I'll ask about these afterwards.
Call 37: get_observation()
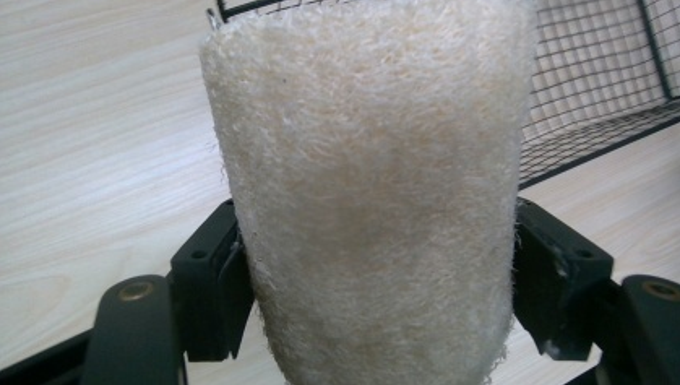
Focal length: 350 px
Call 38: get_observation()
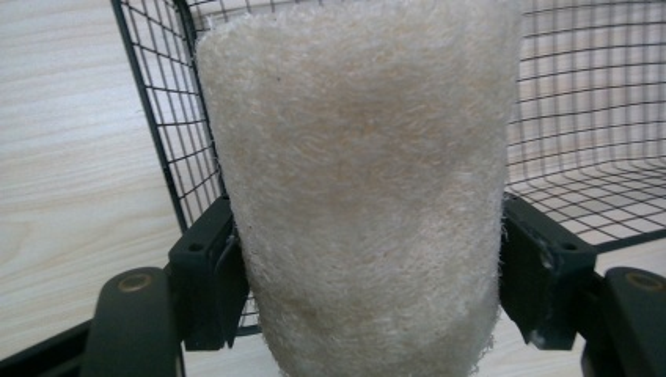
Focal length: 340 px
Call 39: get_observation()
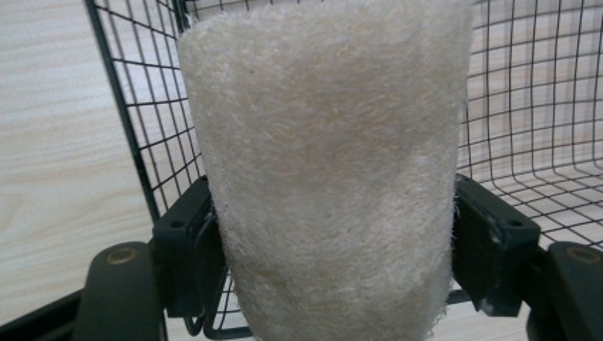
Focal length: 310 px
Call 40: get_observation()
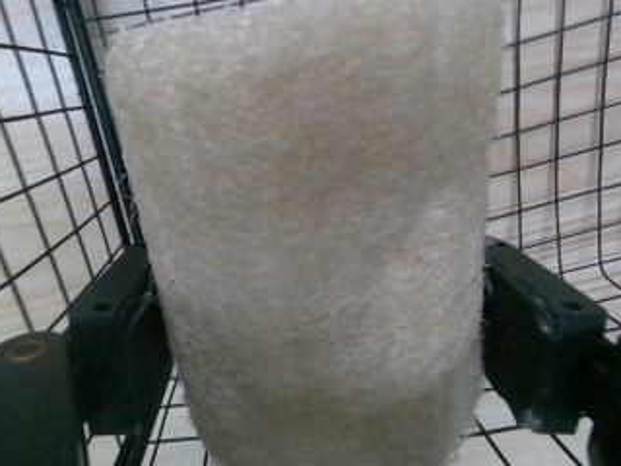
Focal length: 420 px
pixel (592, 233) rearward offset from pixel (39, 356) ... 9.2 centimeters
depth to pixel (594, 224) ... 15.0 centimeters
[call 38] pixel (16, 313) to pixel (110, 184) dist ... 9.9 centimeters
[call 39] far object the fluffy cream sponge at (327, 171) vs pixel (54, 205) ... pixel (54, 205)
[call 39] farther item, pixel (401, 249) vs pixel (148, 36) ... pixel (148, 36)
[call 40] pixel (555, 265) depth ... 15.4 centimeters
